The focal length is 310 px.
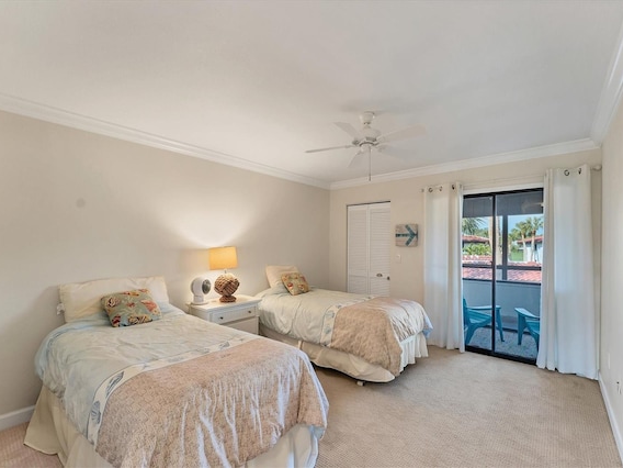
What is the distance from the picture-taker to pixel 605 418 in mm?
2500

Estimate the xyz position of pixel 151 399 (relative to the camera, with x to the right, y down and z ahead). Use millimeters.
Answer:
(-759, 787, 1504)

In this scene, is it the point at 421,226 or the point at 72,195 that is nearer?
the point at 72,195

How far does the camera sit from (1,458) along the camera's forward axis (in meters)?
2.14

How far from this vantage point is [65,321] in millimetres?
2757

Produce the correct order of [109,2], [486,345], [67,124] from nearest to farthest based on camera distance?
1. [109,2]
2. [67,124]
3. [486,345]

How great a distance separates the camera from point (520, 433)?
91.6 inches

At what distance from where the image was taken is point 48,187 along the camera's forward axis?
107 inches

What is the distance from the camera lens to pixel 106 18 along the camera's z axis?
5.21 ft

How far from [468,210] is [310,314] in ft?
8.67

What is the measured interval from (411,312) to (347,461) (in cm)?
181

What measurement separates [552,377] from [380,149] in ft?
10.2

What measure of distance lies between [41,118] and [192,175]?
139cm

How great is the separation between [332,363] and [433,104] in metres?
2.73

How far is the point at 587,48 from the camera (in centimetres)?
174

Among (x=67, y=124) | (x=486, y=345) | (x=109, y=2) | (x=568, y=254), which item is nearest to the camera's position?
(x=109, y=2)

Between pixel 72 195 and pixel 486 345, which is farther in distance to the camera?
pixel 486 345

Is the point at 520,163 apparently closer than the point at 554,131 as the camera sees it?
No

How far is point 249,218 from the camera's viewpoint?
14.3 feet

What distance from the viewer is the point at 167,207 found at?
3.49 meters

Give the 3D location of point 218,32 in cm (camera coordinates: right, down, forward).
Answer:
(-50, -108, 168)

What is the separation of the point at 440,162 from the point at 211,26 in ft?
11.2

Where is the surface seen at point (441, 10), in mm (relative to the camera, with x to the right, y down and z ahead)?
(629, -1077, 1482)
